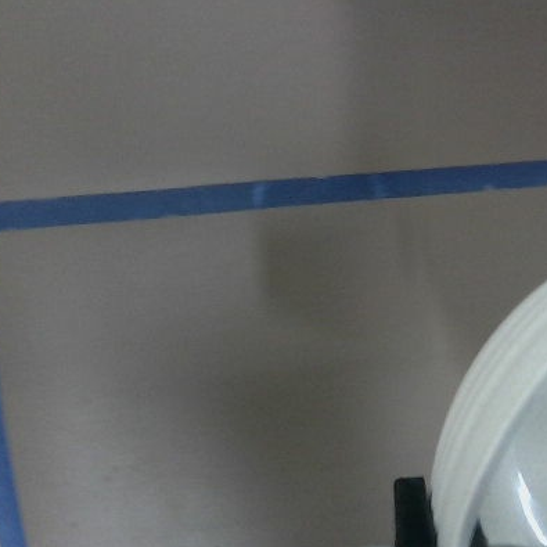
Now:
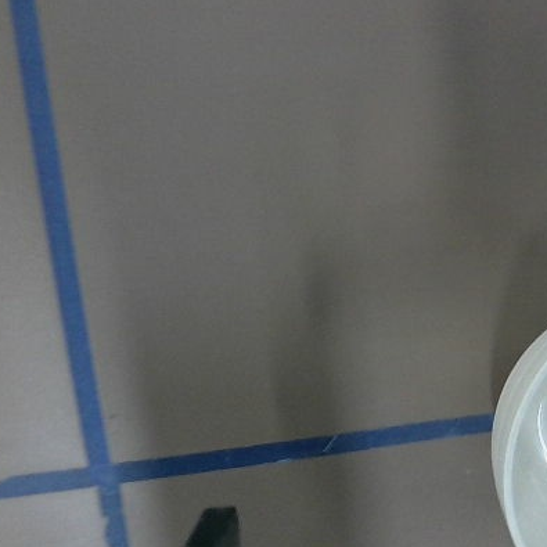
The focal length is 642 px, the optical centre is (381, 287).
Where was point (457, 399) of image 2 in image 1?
out of view
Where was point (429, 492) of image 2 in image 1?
out of view
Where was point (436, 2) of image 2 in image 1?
out of view
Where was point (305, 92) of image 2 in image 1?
out of view
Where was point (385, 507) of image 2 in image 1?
out of view
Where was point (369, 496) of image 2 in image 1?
out of view
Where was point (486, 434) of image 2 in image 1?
out of view
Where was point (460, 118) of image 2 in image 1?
out of view
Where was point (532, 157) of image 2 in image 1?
out of view
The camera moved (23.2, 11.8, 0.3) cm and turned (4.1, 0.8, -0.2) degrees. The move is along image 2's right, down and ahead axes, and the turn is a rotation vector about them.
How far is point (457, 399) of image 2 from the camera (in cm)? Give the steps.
In image 1: out of view, so can't triangulate
Depth by eye ~ 31.1 cm
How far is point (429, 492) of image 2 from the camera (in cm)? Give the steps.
In image 1: out of view, so can't triangulate
Depth by eye ~ 31.6 cm
